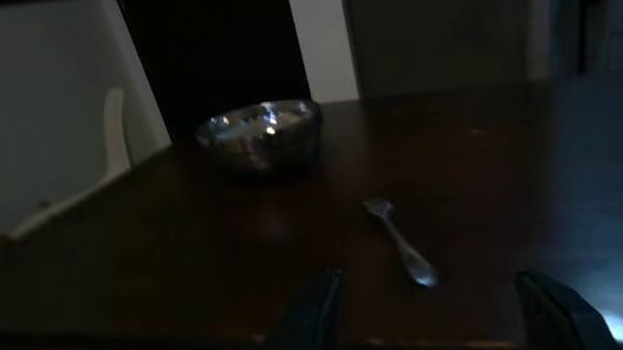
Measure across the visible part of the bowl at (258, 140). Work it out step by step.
True span ≈ 14.4 cm
Edges: (209, 153), (319, 125)
Apparent span = √((319 − 209)² + (153 − 125)²) = 114 px
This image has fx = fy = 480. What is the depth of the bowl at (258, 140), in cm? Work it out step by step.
Depth = focal length × true span ÷ apparent span = 480 × 14.4 ÷ 114 = 60.6 cm
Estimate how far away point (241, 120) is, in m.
0.669
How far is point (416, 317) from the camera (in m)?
0.334
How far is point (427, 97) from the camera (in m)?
0.872
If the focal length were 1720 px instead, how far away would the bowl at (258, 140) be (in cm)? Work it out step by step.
Depth = focal length × true span ÷ apparent span = 1720 × 14.4 ÷ 114 = 217.3 cm
